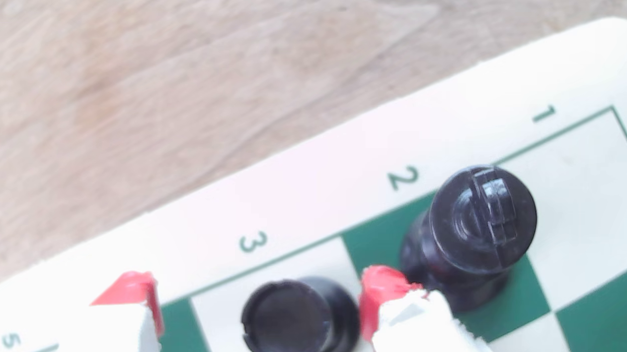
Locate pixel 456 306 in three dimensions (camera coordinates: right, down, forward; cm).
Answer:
(3.0, 2.8, 12.5)

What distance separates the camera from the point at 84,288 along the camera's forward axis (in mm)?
144

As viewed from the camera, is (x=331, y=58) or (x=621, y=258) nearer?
(x=621, y=258)

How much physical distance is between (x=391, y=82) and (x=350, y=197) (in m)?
0.031

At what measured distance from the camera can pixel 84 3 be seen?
171 millimetres

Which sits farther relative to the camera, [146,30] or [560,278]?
[146,30]

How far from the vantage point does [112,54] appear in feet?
0.536

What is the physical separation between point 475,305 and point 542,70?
0.060 meters

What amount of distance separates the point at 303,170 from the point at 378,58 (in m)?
0.034

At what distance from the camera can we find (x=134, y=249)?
5.72 inches

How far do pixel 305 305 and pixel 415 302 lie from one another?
19 millimetres

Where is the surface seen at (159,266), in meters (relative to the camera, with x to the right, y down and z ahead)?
(-0.037, 0.022, 0.143)

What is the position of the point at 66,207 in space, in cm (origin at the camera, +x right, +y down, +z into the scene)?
(-6.6, 0.9, 15.2)

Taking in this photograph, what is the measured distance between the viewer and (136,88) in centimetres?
15.9

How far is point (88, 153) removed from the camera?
156 millimetres

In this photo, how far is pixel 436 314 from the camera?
100 millimetres

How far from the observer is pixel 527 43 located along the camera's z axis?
0.144 m

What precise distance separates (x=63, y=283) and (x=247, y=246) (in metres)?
0.051

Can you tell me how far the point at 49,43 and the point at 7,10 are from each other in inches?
1.12

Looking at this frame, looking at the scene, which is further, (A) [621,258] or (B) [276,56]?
(B) [276,56]

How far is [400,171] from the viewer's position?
0.459ft
